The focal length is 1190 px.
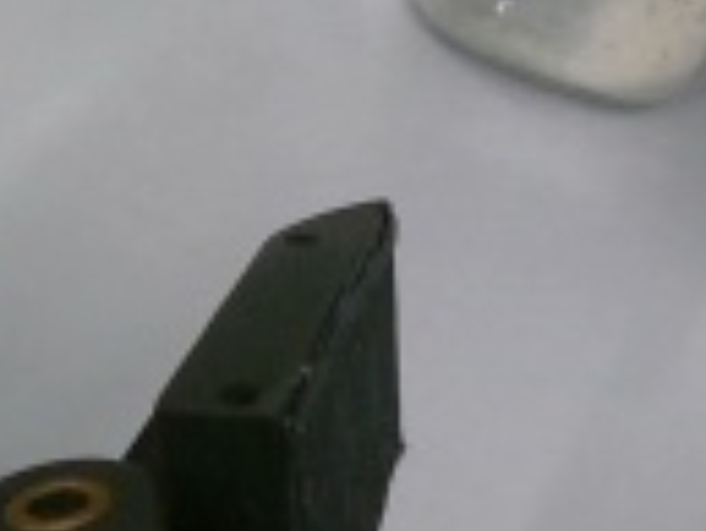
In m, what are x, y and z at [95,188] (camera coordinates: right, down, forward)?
(-0.048, -0.015, 0.243)

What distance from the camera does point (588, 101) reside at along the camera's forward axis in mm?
266

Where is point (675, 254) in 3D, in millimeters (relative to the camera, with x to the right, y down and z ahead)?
(70, -2, 249)

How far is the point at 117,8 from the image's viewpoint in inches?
10.41

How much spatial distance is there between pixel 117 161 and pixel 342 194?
44mm

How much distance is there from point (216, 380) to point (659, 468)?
6.43 inches

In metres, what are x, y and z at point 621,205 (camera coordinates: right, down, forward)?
(0.058, -0.013, 0.253)

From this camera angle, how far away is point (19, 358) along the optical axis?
22.5 cm

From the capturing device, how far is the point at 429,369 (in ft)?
0.757

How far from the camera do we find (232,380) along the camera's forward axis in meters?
0.080

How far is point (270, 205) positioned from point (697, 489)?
10.2 centimetres

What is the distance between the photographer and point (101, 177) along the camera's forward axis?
244 millimetres

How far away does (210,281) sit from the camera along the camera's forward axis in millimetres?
235

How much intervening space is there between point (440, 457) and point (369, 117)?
77mm

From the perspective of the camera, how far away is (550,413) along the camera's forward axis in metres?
0.229

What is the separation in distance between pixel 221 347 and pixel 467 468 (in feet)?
0.472

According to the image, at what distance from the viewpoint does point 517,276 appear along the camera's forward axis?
24.3cm
